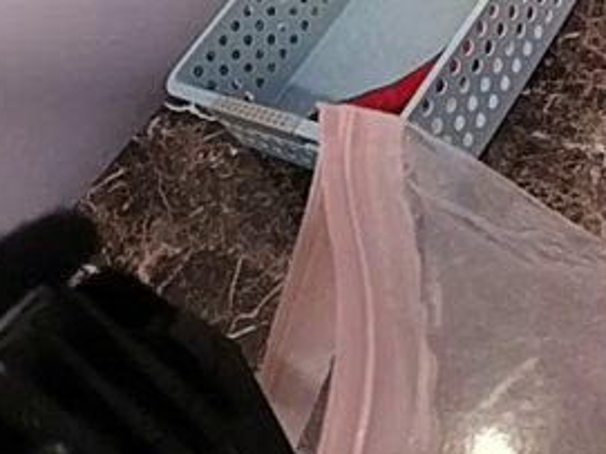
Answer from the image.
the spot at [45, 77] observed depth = 64.3 cm
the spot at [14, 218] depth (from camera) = 67.1 cm
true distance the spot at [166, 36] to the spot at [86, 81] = 8.9 cm
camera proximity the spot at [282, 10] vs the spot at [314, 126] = the spot at [314, 126]
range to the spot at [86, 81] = 66.7 cm
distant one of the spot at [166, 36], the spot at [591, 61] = the spot at [166, 36]
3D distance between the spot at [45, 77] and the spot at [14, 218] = 13.4 cm
